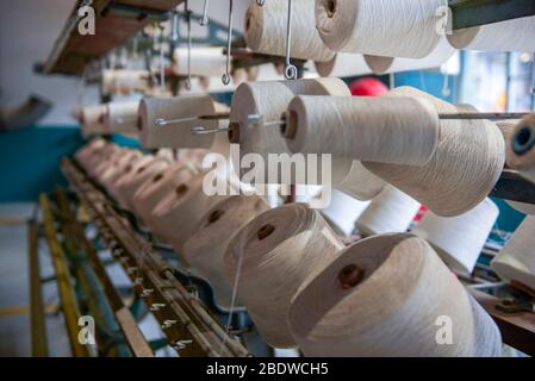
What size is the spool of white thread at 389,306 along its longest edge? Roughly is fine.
I'd say 190 mm.
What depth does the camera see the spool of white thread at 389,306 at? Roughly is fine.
Close to 798 mm.
